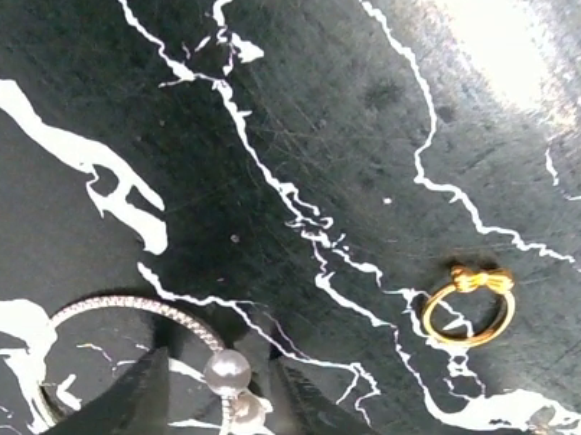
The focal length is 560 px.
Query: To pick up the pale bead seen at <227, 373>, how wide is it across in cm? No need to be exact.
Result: 1 centimeter
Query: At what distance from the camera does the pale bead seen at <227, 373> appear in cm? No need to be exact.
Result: 14 centimeters
